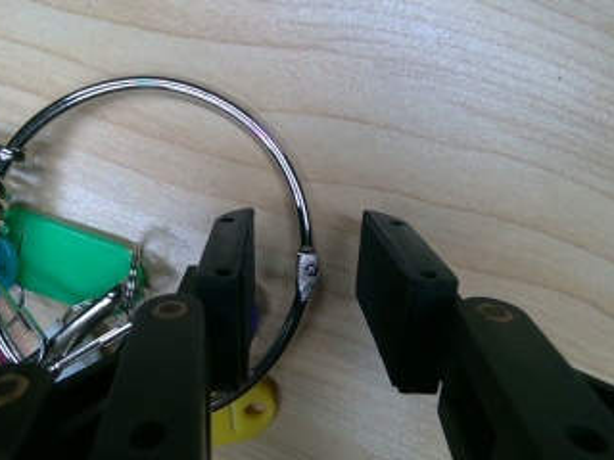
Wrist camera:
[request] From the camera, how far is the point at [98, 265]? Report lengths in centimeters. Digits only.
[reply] 10.8
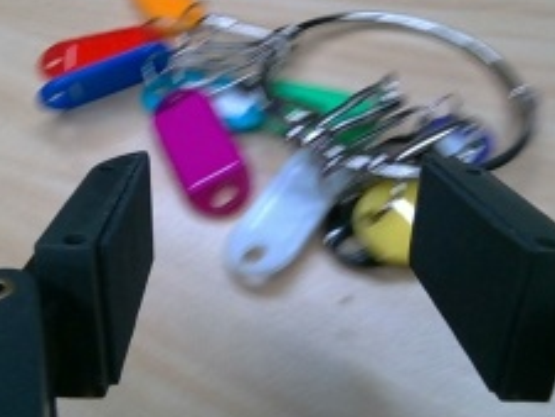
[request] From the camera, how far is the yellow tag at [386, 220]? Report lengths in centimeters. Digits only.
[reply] 14.0
